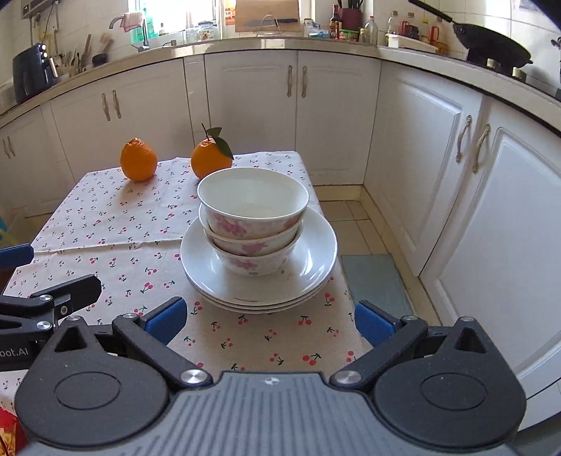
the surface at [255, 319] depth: 28 cm.
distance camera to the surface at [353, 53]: 85 cm.
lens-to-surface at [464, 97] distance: 48 cm.
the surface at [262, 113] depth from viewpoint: 106 cm.
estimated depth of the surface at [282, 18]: 105 cm.
